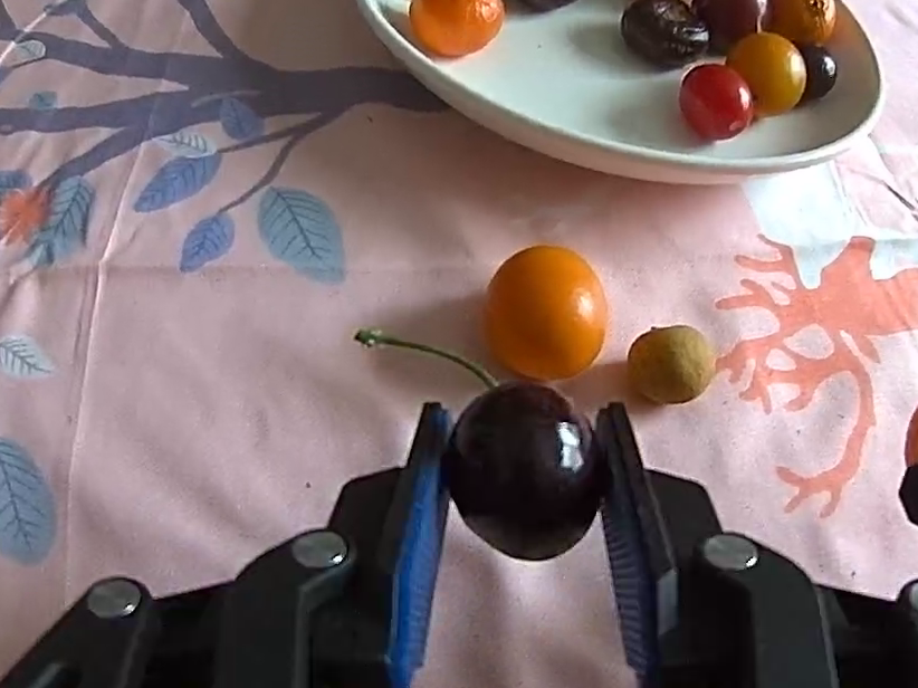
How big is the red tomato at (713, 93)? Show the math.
Physical span ≈ 3.1 cm
Opposite edges: (703, 63), (728, 137)
Span in pixels = √((728 − 703)² + (137 − 63)²) = 78 px
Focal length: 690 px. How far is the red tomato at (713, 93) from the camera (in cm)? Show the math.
Distance from the camera = focal length × physical span ÷ span in pixels = 690 × 3.1 ÷ 78 = 27.4 cm
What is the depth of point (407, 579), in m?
0.074
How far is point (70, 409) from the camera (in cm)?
16.7
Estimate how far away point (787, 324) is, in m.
0.230
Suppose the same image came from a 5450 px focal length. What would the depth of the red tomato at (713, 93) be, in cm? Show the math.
Distance from the camera = focal length × physical span ÷ span in pixels = 5450 × 3.1 ÷ 78 = 216.6 cm
